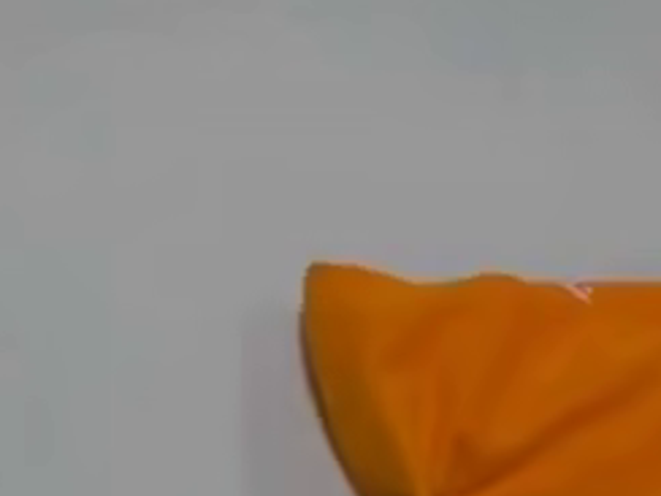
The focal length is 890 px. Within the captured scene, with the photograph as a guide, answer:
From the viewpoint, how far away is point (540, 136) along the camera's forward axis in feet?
1.336

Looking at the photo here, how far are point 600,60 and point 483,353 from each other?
26.8 cm

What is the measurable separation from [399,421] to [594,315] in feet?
0.286

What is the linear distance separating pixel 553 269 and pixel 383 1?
0.201m

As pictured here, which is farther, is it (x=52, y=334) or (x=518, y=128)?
(x=518, y=128)

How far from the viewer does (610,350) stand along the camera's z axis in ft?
0.943

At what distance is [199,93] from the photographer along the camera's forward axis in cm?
36.5

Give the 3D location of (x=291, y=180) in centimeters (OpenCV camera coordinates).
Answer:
(-1.4, -2.5, 33.8)

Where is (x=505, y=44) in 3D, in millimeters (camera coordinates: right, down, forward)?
(91, -105, 468)

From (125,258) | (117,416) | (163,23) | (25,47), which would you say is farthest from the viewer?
(163,23)

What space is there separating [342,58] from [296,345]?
184 millimetres

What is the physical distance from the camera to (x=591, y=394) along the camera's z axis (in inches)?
10.81

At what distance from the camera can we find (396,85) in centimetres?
40.9

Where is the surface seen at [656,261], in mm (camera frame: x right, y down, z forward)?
(132, 6, 353)

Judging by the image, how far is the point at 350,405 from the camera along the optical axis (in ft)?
0.841

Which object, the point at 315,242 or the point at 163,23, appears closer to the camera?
the point at 315,242

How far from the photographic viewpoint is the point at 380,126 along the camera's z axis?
0.380 metres

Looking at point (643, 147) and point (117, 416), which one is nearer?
point (117, 416)

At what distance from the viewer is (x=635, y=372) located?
11.15 inches

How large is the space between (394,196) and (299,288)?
0.230 ft

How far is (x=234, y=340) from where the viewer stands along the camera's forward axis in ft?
0.888

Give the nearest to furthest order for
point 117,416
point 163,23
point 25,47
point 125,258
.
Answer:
point 117,416, point 125,258, point 25,47, point 163,23

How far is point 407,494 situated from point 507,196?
15.6 cm
